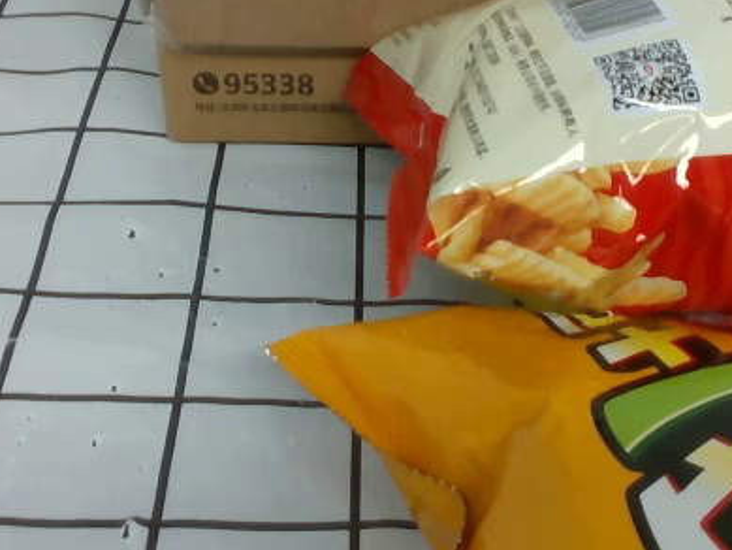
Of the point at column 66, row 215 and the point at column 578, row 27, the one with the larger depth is the point at column 66, row 215.
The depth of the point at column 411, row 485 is 0.261m.
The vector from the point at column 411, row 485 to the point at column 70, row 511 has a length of 0.085m.
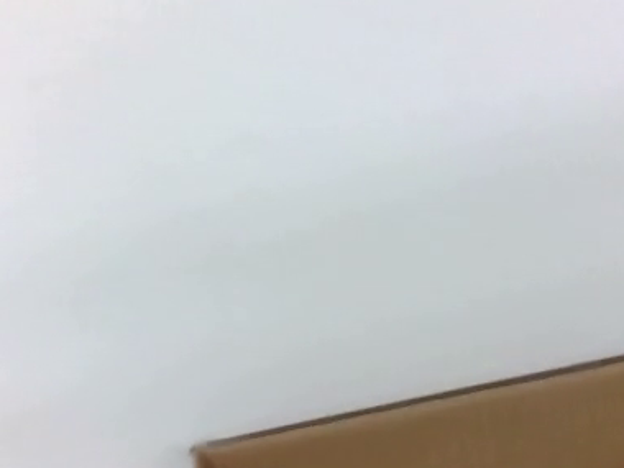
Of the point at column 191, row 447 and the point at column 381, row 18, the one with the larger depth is the point at column 191, row 447.
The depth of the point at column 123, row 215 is 0.350m.
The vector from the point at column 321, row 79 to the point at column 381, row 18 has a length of 0.027m.
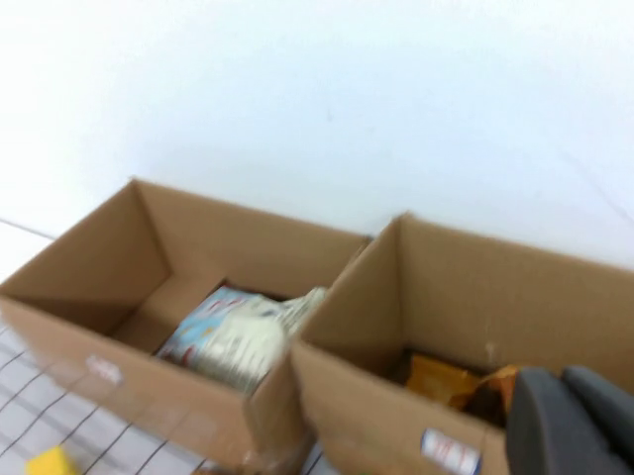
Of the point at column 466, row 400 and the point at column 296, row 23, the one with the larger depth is the point at column 466, row 400.
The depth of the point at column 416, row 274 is 0.545m.
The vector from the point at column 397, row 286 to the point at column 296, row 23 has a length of 0.252m.
